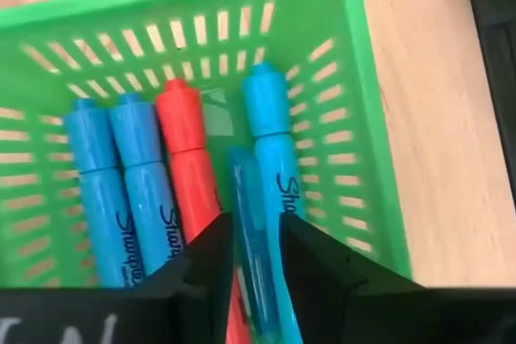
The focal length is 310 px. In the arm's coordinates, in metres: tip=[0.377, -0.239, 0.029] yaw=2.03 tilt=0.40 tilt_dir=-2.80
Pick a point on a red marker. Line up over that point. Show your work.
Red marker: at (177, 101)
Spot straight below the gripper: (252, 223)
Offset right in the picture ~ -0.031 m
Offset up in the picture ~ 0.049 m
Picture right, in the arm's axes = (cos(yaw), sin(yaw)) = (cos(2.03), sin(2.03)) = (-0.443, 0.896)
Picture up, in the arm's axes = (-sin(yaw), cos(yaw)) = (-0.896, -0.443)
Move = offset right * picture right + offset up * picture up = -0.031 * (-0.443, 0.896) + 0.049 * (-0.896, -0.443) = (-0.030, -0.049) m
Target = tip + move = (0.377, -0.239) + (-0.030, -0.049) = (0.347, -0.288) m
Distance to move = sqrt((-0.030)**2 + (-0.049)**2) = 0.057 m
Lined up before the move (within 0.02 m)? 0.057 >= 0.02, so no
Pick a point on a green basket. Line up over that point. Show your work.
Green basket: at (20, 58)
Spot straight below the gripper: (252, 223)
Offset right in the picture ~ -0.073 m
Offset up in the picture ~ 0.053 m
Picture right, in the arm's axes = (cos(yaw), sin(yaw)) = (cos(2.03), sin(2.03)) = (-0.443, 0.896)
Picture up, in the arm's axes = (-sin(yaw), cos(yaw)) = (-0.896, -0.443)
Move = offset right * picture right + offset up * picture up = -0.073 * (-0.443, 0.896) + 0.053 * (-0.896, -0.443) = (-0.015, -0.089) m
Target = tip + move = (0.377, -0.239) + (-0.015, -0.089) = (0.362, -0.328) m
Distance to move = sqrt((-0.015)**2 + (-0.089)**2) = 0.090 m
Lined up before the move (within 0.02 m)? 0.090 >= 0.02, so no
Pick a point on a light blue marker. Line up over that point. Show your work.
Light blue marker: at (264, 85)
Spot straight below the gripper: (252, 223)
Offset right in the picture ~ 0.004 m
Offset up in the picture ~ 0.055 m
Picture right, in the arm's axes = (cos(yaw), sin(yaw)) = (cos(2.03), sin(2.03)) = (-0.443, 0.896)
Picture up, in the arm's axes = (-sin(yaw), cos(yaw)) = (-0.896, -0.443)
Move = offset right * picture right + offset up * picture up = 0.004 * (-0.443, 0.896) + 0.055 * (-0.896, -0.443) = (-0.051, -0.021) m
Target = tip + move = (0.377, -0.239) + (-0.051, -0.021) = (0.326, -0.260) m
Distance to move = sqrt((-0.051)**2 + (-0.021)**2) = 0.055 m
Lined up before the move (within 0.02 m)? 0.055 >= 0.02, so no
